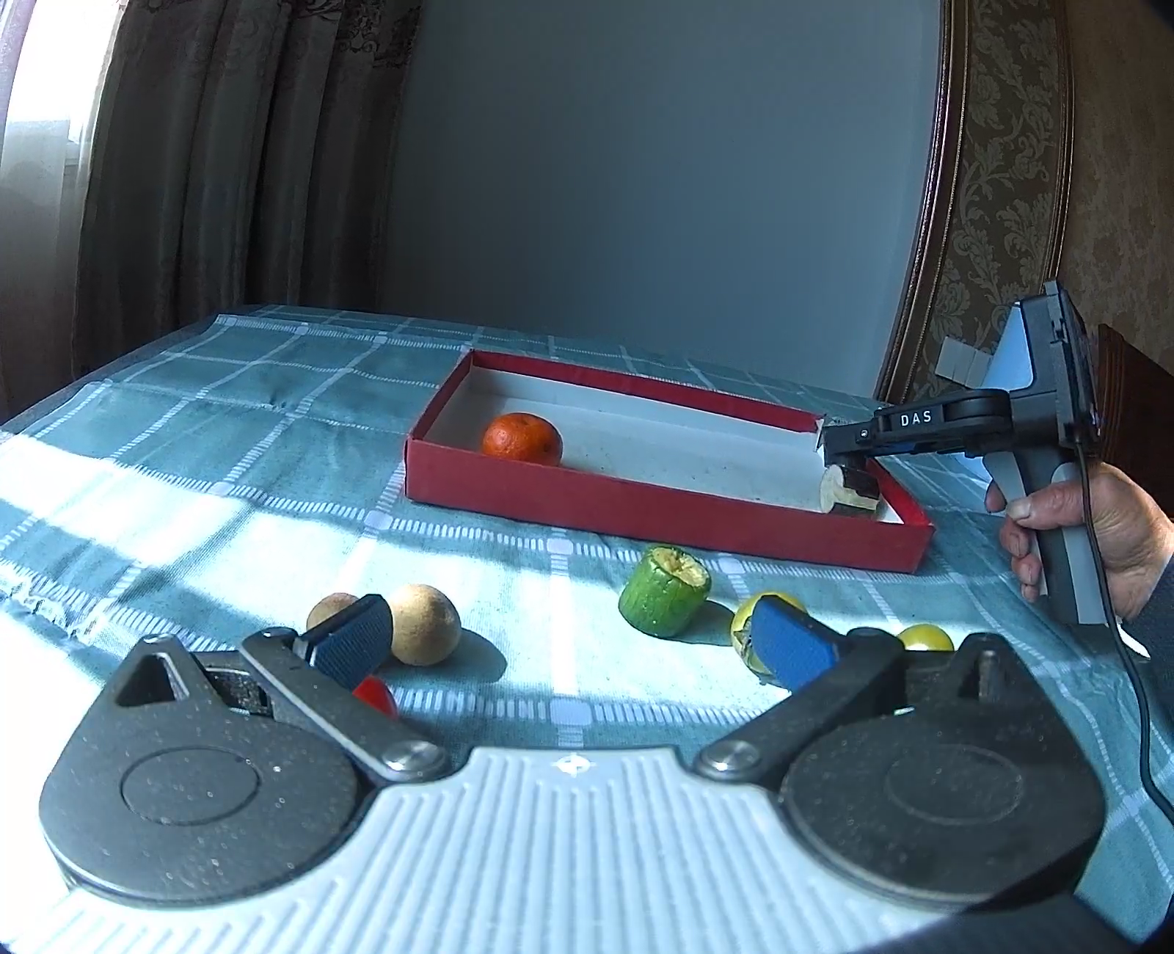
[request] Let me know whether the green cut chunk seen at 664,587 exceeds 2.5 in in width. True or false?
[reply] false
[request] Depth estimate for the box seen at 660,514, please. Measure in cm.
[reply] about 27.1 cm
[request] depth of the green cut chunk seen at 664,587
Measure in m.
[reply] about 0.211 m
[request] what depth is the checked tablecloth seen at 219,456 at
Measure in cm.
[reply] about 26.9 cm
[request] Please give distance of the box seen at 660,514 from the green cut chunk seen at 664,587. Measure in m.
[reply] about 0.065 m
